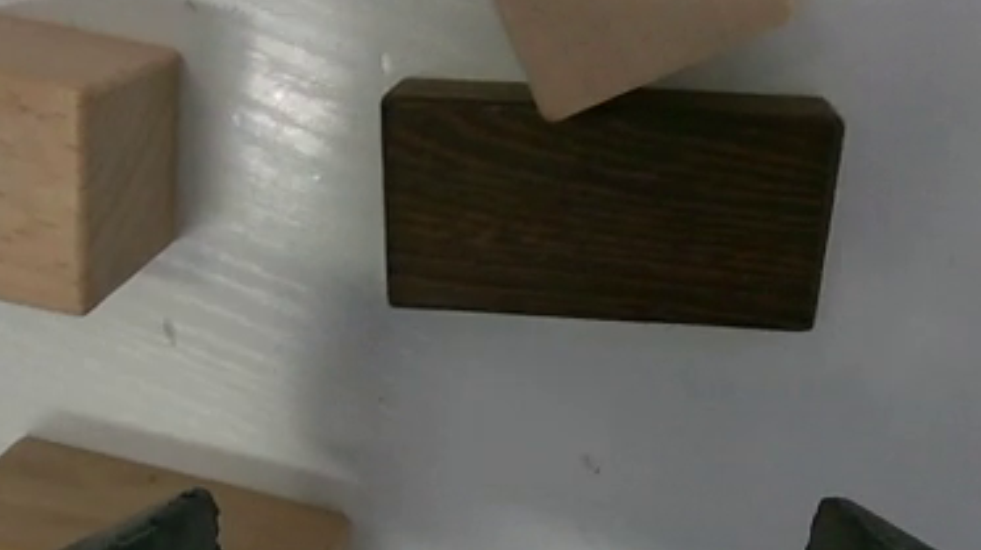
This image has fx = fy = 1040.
As pictured, are the gripper fingers to the left or the right of the dark brown wood block at (669, 203)?
left
moving the gripper right: does that increase its distance from the tan block at (14, 138)? True or false?
true
Would the fingertips end up short of the dark brown wood block at (669, 203) if the gripper moved forward exactly 2.2 inches? True or false?
false
Will the fingertips stop short of the tan block at (14, 138) if the gripper is pushed forward 0.41 inches? True or false?
true
